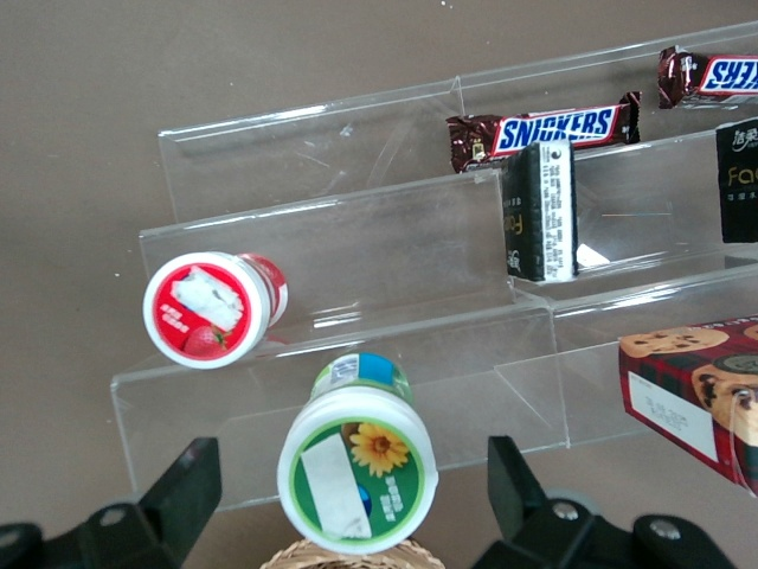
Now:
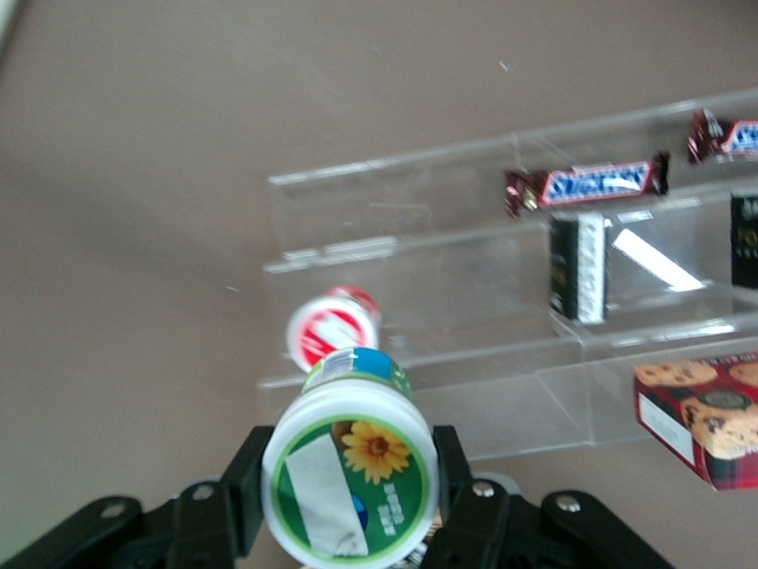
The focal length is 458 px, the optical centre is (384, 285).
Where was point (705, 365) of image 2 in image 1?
[709, 329]
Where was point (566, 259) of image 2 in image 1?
[525, 200]
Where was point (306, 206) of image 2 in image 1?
[208, 168]
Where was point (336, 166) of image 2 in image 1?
[245, 119]
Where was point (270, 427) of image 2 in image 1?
on the gripper
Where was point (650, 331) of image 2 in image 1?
[634, 290]
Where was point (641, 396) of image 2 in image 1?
[631, 375]
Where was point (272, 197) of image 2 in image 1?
[166, 158]
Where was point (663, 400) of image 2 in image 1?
[664, 373]
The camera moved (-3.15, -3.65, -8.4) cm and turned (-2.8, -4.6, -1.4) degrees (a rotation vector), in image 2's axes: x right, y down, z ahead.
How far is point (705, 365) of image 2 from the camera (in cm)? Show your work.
In image 1: (709, 329)
Lens distortion: small
Corrected for the turn = (709, 329) rotated by (2.8, 4.6, 1.4) degrees = (765, 317)
Parallax in x = 765 − 705 = 60 px
Pixels from centre = 765 − 384 = 381 px
Depth = (focal length × move right − pixels from centre × move ahead) / parallax = (458 × (-3.15) − 381 × (-8.4)) / 60 = (-1442.7 − (-3200.4)) / 60 = 1757.7 / 60 = 29.3 cm
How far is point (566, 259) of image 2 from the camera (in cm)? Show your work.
In image 1: (525, 200)
Lens distortion: small
Corrected for the turn = (525, 200) rotated by (2.8, 4.6, 1.4) degrees = (571, 178)
Parallax in y = 178 − 259 = -81 px
Pixels from centre = 178 − 285 = -107 px
Depth = (focal length × move down − pixels from centre × move ahead) / parallax = (458 × (-3.65) − (-107) × (-8.4)) / (-81) = (-1671.7 − 898.8) / (-81) = -2570.5 / (-81) = 31.7 cm
